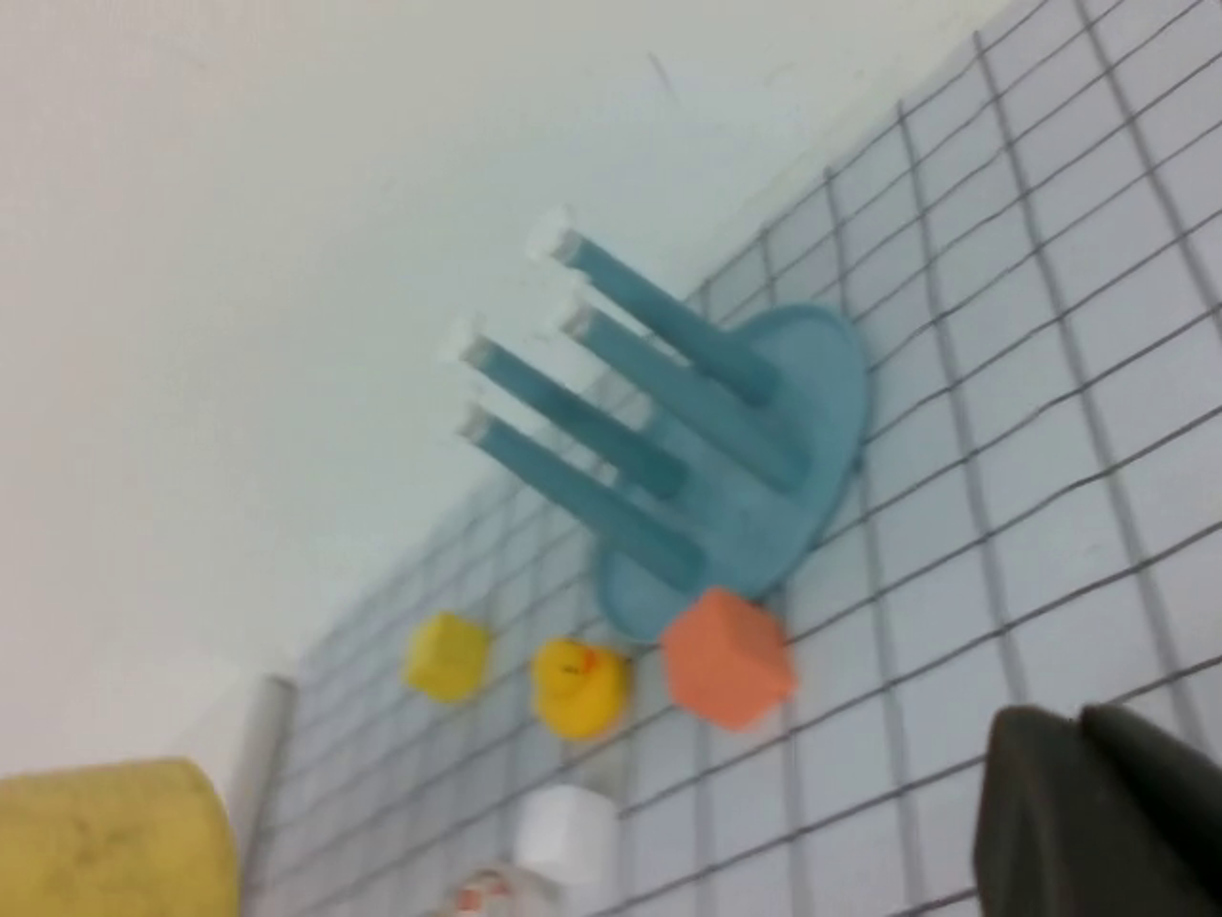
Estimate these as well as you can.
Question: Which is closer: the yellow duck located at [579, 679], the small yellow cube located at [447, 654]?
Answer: the yellow duck

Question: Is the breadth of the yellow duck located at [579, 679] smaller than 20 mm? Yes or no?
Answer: no

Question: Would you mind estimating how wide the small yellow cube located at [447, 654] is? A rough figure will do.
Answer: 44 mm

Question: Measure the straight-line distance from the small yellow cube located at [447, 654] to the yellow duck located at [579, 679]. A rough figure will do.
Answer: 164 mm

